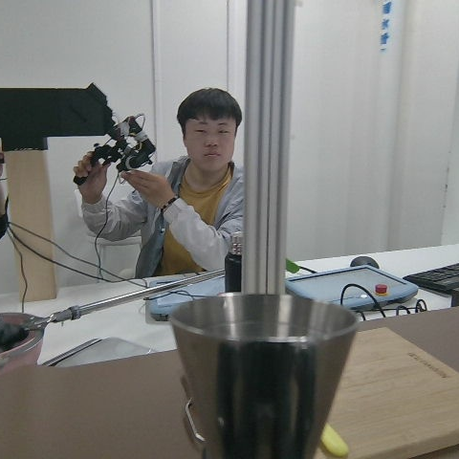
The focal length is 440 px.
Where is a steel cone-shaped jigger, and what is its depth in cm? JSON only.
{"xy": [263, 358], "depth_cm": 17.8}
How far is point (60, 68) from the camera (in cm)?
229.0
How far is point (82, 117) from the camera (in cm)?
113.6
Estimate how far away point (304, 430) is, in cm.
18.7
